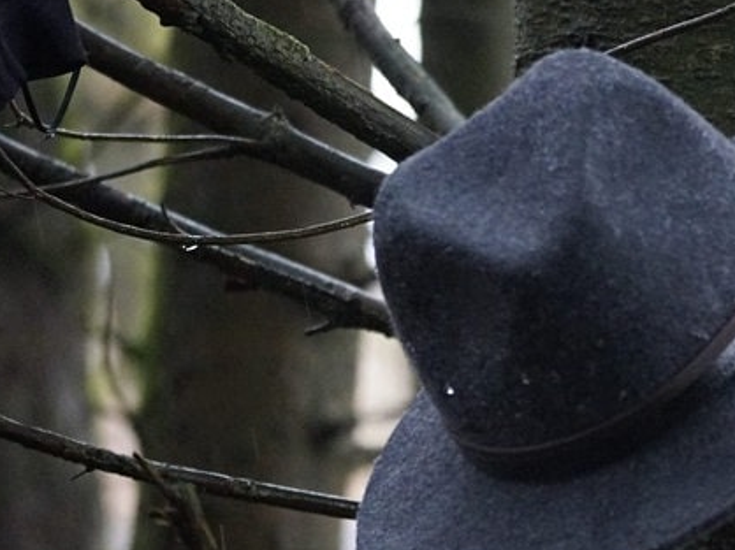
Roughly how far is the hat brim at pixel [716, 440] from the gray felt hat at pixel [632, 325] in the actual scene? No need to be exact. 60mm
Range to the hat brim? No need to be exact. 954mm
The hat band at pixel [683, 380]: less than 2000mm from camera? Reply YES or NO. YES
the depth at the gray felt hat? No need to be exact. 947mm
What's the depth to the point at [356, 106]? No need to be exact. 1083mm
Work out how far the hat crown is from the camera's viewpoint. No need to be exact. 953mm
